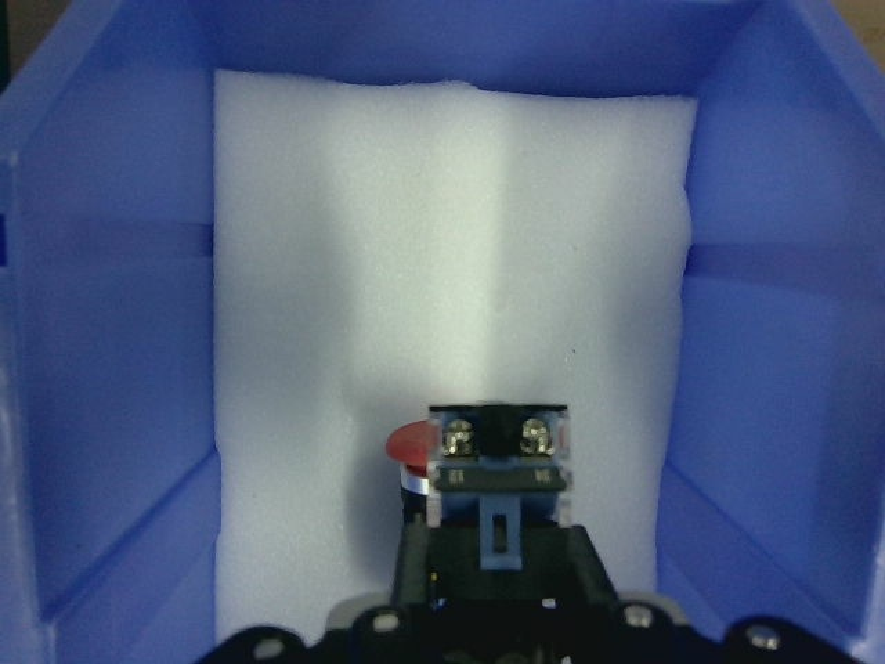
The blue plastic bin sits 19 centimeters from the camera.
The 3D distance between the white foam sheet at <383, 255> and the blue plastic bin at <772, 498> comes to 15 centimeters.
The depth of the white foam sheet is 24 centimeters.
